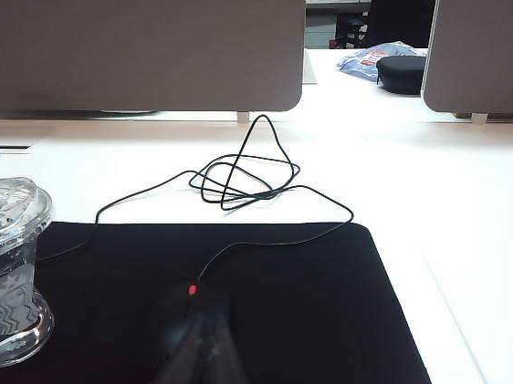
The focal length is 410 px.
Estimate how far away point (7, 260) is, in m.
0.242
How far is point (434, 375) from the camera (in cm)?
27.2
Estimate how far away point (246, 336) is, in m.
0.298
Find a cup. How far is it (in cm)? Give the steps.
Position in the image: (3, 214)
Endpoints: (2, 179), (4, 366)
Apparent size = sqrt((4 - 2)**2 + (366 - 179)**2) = 187 px
Actual size ~ 12.5 cm
Depth = focal length * actual size / apparent size = 410 * 12.5 / 187 = 27.4 cm
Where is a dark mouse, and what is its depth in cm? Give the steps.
Position in the image: (185, 301)
Endpoints: (146, 336), (223, 290)
Apparent size = sqrt((223 - 146)**2 + (336 - 290)**2) = 90 px
Actual size ~ 6.4 cm
Depth = focal length * actual size / apparent size = 410 * 6.4 / 90 = 29.2 cm
